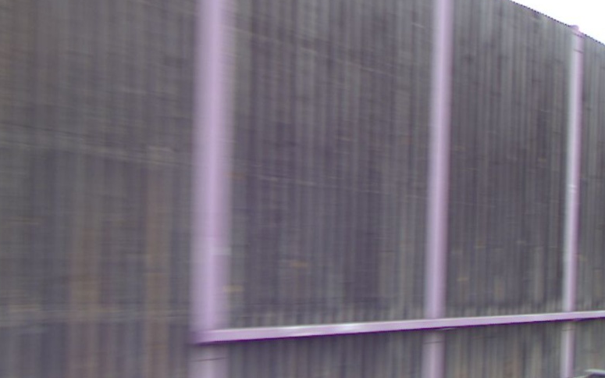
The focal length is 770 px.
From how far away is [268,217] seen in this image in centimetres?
426

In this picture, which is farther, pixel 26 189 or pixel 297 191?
pixel 297 191

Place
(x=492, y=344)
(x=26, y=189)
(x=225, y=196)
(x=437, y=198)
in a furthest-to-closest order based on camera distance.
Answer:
(x=492, y=344) > (x=437, y=198) > (x=225, y=196) > (x=26, y=189)

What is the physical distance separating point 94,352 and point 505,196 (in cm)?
365

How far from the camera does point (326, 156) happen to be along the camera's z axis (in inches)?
180

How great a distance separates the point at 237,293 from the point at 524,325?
9.83ft

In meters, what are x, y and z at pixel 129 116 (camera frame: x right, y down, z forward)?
(-0.80, -0.32, 3.59)

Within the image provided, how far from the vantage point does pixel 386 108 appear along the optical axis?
502 centimetres

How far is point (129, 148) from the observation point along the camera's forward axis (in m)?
3.61

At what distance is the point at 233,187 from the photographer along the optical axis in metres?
4.11

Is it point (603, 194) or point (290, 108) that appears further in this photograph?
point (603, 194)

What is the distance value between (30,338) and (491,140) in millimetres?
3866

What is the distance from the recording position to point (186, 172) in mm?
3881

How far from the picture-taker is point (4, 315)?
3.11m

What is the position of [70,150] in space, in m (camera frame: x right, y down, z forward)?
(-1.02, -0.17, 3.38)

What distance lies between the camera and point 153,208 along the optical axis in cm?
371

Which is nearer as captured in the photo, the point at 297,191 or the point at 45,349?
the point at 45,349

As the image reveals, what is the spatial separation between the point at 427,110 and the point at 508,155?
111 centimetres

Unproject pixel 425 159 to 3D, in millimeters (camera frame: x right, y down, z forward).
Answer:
(814, -182, 5303)

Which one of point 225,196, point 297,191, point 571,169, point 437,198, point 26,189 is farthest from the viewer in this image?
point 571,169

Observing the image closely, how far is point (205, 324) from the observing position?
3856mm

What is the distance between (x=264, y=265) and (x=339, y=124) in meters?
0.97

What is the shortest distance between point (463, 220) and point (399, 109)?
1037mm
